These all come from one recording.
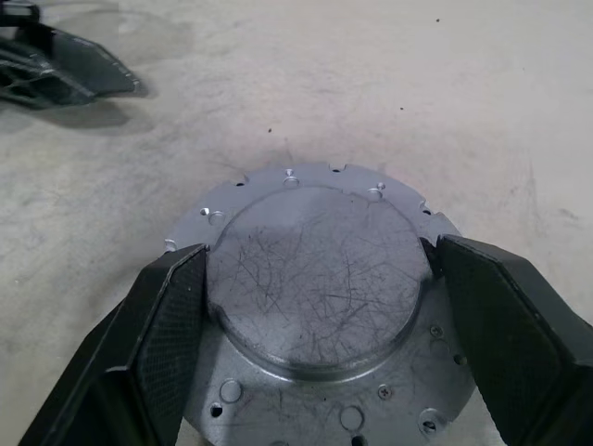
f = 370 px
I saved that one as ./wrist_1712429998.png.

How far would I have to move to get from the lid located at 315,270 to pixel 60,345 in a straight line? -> 3.7in
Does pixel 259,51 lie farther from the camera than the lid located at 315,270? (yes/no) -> Yes
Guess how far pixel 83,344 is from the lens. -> 2.4in
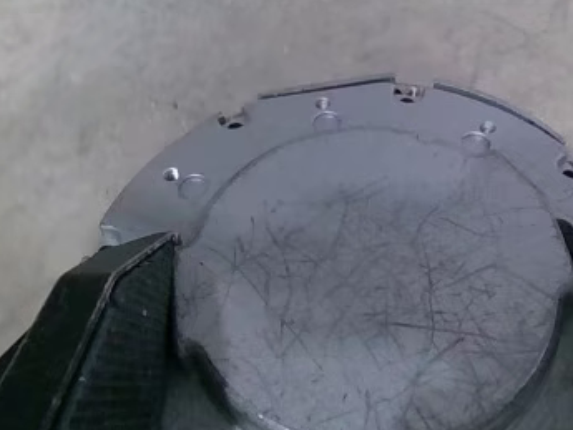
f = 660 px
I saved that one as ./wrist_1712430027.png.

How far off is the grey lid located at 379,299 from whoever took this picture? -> 3.6in
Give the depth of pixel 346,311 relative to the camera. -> 3.6in
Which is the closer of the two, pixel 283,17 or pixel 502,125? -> Pixel 502,125
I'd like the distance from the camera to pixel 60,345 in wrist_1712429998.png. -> 4.8in
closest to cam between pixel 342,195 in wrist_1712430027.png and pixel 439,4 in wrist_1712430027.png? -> Pixel 342,195 in wrist_1712430027.png
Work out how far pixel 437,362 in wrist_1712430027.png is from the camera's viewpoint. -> 3.4in
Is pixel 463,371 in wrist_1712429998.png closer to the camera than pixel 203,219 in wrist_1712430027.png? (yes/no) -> Yes
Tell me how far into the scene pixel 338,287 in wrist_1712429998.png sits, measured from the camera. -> 3.6in
